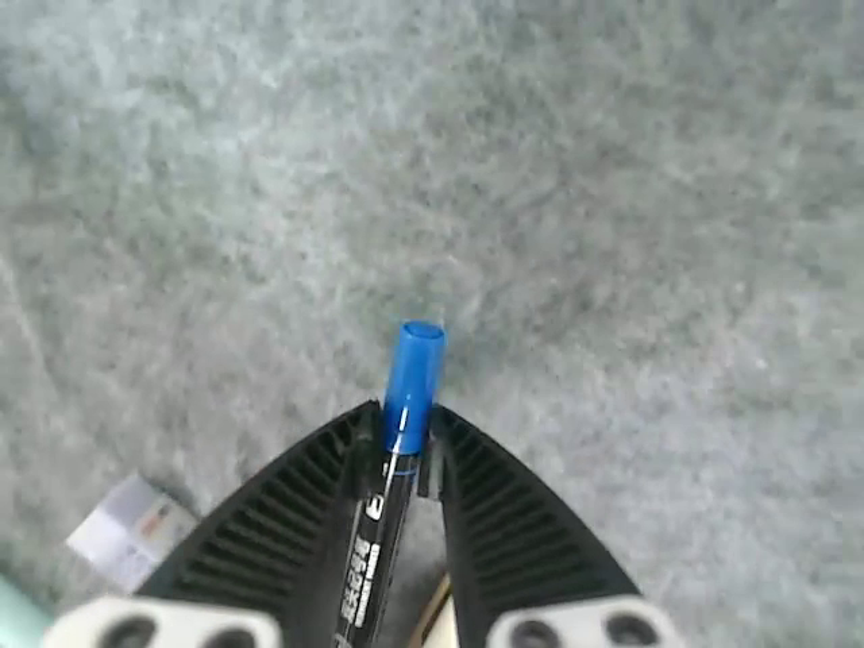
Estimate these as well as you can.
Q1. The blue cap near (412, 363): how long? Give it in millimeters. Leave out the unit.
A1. 27

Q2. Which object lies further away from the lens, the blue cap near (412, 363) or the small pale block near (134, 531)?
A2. small pale block

